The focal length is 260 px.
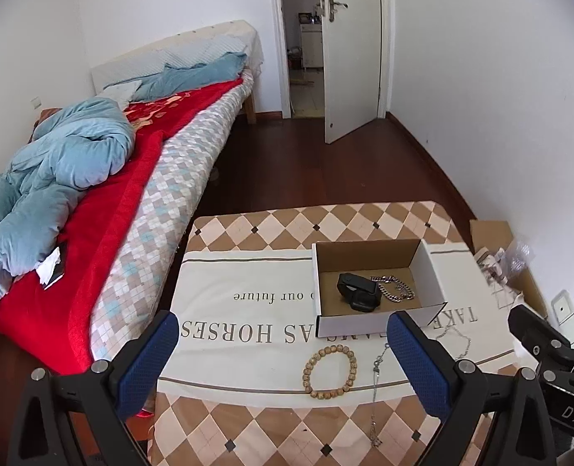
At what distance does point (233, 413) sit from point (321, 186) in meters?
1.225

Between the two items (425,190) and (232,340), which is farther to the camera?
(425,190)

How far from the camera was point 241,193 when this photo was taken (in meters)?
1.358

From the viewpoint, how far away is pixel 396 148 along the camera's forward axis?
1.666 m

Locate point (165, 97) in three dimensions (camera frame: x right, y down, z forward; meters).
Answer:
(-0.820, -0.931, 1.423)

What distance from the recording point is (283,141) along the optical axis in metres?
1.785

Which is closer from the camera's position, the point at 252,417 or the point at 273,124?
the point at 252,417

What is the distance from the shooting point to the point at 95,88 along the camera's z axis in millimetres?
1616

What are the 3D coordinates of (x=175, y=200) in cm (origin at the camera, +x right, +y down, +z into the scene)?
(-28.2, -8.3, 60.0)

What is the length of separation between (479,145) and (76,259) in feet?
5.046

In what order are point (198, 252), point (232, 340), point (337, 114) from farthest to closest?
1. point (337, 114)
2. point (198, 252)
3. point (232, 340)

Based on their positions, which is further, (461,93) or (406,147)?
(406,147)

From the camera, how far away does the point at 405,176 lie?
141.1 cm

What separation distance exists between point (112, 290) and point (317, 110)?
7.718 feet

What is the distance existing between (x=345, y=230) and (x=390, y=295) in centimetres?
16.1

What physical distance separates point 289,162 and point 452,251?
1265 mm

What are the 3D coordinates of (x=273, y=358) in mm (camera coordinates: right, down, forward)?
(-19, 175, 325)

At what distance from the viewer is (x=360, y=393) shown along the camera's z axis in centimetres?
27.9

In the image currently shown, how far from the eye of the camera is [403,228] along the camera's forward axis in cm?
48.2

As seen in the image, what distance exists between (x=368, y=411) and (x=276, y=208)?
1065 millimetres

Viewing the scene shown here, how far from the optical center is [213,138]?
35.44 inches

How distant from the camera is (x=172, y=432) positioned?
24.0 centimetres

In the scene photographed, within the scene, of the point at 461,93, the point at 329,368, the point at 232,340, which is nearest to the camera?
the point at 329,368
